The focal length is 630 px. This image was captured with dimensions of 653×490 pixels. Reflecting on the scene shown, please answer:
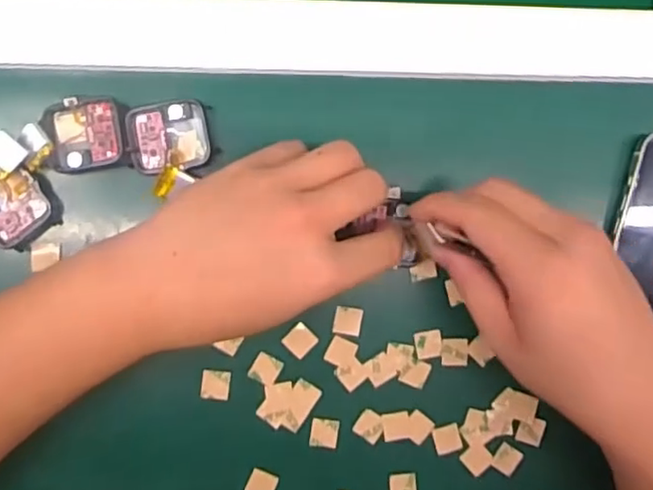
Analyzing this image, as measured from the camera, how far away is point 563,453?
0.381 meters

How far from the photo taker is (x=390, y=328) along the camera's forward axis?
36.4cm

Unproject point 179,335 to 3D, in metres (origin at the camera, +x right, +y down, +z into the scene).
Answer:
(-0.067, 0.042, 0.285)

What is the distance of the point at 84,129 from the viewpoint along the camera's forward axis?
0.325 m

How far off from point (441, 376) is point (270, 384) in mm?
100

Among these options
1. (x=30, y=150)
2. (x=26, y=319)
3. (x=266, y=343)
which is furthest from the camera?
(x=266, y=343)

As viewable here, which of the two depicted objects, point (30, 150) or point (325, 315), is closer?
point (30, 150)

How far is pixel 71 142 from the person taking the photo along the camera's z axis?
0.323 meters

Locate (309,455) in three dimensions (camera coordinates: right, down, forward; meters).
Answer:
(-0.010, 0.120, 0.362)

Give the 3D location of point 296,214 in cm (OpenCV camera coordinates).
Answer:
(-1.3, -1.3, 27.5)

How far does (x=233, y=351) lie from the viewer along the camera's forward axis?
0.351 m

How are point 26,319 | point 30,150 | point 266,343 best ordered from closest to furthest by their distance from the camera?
1. point 26,319
2. point 30,150
3. point 266,343

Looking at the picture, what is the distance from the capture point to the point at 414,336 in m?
0.366

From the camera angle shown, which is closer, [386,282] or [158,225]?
[158,225]

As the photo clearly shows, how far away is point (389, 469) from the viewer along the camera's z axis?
14.50 inches

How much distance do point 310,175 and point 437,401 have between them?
0.541 feet

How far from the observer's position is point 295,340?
1.167 feet

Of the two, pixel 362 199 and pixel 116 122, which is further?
pixel 116 122

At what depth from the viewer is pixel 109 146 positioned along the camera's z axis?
325 mm

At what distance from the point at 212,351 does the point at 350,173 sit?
0.133 meters

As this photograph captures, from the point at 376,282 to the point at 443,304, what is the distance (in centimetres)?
4.1

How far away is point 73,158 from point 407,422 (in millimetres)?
237

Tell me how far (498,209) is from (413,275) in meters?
0.084
